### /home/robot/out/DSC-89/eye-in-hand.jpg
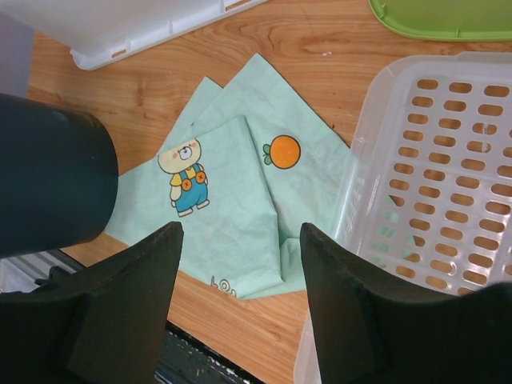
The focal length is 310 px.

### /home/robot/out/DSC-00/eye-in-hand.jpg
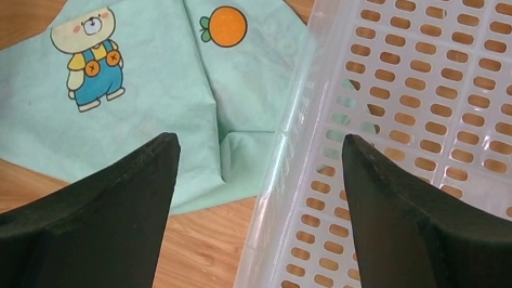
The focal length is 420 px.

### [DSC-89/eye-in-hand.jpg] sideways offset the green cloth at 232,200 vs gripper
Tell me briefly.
It comes to 0.017 m to the left.

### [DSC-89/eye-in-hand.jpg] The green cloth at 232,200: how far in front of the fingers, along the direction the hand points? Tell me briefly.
Roughly 0.135 m.

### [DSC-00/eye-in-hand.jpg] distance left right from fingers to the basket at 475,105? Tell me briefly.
Looks like 0.105 m to the right.

